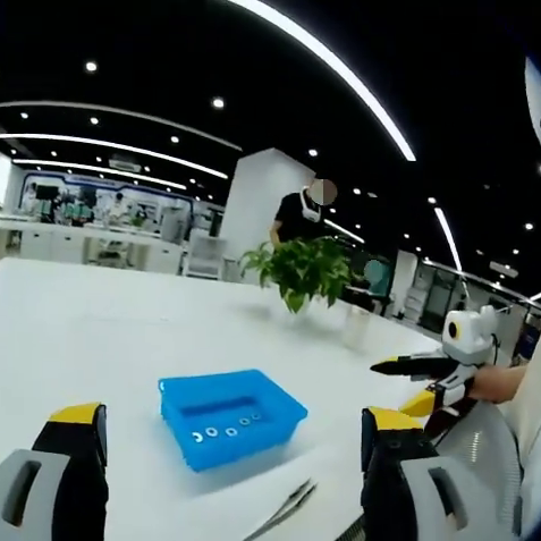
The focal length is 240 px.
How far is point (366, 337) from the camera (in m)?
0.933
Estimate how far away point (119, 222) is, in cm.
463.3
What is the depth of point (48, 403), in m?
0.215
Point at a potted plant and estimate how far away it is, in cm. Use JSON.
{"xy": [307, 270], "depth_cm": 73.7}
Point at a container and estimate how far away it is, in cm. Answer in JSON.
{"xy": [225, 417], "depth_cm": 30.8}
